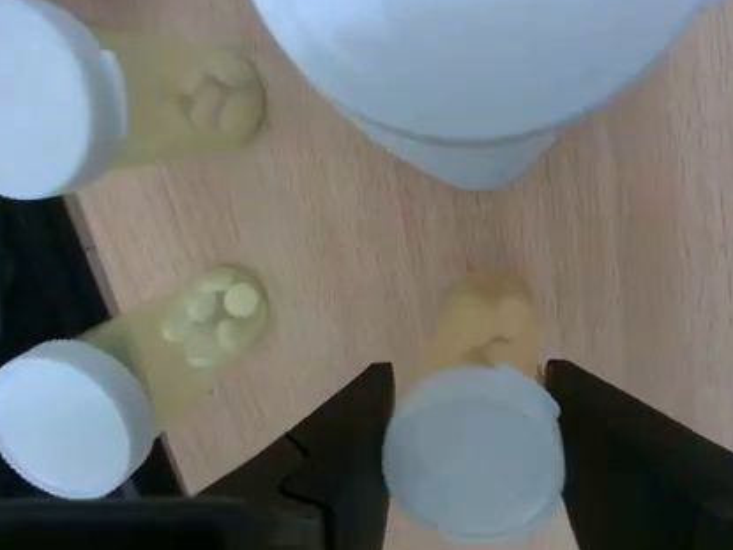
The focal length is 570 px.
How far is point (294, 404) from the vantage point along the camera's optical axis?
157 millimetres

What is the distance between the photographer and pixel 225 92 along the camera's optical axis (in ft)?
0.409

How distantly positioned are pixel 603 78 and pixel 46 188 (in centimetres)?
7.3

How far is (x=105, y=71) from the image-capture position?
80mm

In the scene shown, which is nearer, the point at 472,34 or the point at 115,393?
the point at 472,34

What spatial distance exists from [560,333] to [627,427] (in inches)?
2.47

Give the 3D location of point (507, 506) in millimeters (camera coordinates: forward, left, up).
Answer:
(79, -20, -33)

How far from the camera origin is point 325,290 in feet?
0.476

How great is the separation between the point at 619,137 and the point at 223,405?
0.123 meters

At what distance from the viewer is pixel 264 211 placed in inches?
5.62

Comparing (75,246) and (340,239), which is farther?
(75,246)

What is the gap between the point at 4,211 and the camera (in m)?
0.186

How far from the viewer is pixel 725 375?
12.8cm

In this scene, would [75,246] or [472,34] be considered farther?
[75,246]

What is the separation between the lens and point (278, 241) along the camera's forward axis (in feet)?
0.474

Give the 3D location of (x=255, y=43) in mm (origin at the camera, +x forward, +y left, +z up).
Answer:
(132, 25, 52)

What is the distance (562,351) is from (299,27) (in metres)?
0.110

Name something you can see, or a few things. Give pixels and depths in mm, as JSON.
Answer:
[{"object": "pale yellow bottle", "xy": [474, 405], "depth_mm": 78}]
